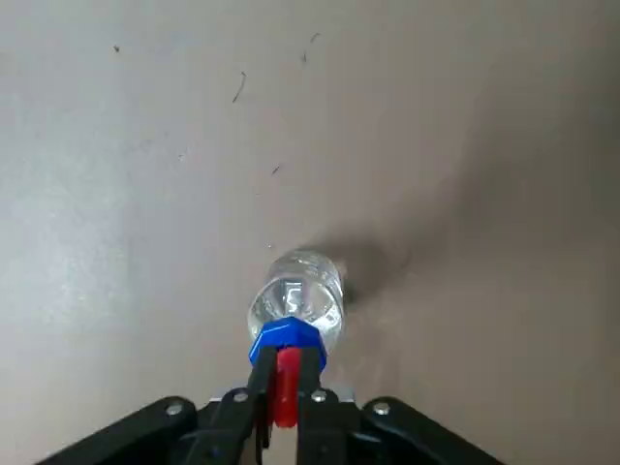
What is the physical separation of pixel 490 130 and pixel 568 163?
0.058 m

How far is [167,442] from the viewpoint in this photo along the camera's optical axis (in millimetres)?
97

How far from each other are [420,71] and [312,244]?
0.450ft

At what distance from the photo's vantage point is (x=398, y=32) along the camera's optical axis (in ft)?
0.787

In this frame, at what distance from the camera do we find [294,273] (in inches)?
9.05

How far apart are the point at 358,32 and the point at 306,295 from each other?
6.73 inches

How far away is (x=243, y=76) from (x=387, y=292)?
181mm

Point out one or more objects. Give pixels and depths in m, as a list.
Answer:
- dropper bottle (295,298): 0.208 m

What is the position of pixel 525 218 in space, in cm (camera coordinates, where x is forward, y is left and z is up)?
(26.2, -15.0, 1.1)

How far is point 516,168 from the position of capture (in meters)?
0.255

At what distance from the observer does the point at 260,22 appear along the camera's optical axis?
242 mm

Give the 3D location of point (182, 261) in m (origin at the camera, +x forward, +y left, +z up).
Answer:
(0.277, 0.095, -0.020)

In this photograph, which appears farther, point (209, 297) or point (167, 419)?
point (209, 297)

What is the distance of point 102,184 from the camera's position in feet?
0.878

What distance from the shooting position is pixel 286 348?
6.47 inches

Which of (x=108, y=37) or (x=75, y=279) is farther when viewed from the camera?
(x=75, y=279)

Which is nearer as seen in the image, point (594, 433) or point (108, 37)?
point (108, 37)

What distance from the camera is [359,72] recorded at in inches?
9.67
